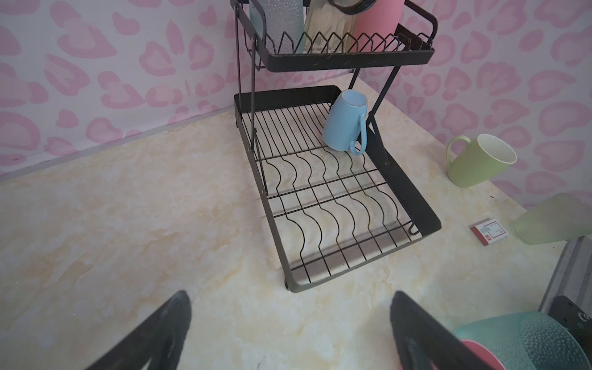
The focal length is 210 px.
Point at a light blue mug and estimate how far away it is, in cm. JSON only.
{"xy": [346, 121], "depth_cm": 43.1}
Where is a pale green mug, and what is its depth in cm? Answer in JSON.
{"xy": [488, 156], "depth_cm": 43.4}
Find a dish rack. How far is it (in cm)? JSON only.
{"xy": [346, 208], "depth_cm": 41.0}
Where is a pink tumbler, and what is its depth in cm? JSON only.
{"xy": [379, 19], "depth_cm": 31.4}
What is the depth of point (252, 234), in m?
0.38
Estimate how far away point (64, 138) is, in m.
0.41
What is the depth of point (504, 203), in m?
0.51
